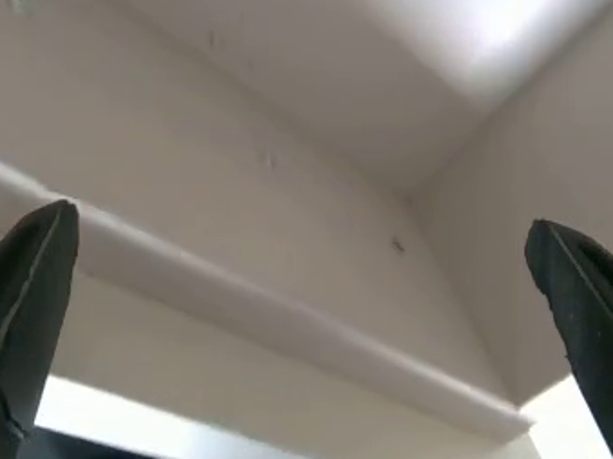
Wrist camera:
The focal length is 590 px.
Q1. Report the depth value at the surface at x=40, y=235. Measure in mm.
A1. 100 mm.

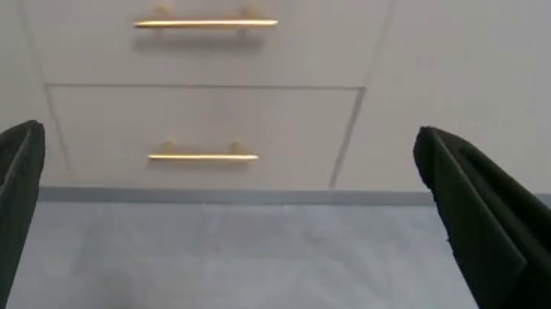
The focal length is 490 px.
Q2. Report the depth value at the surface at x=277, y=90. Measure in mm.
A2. 654 mm.

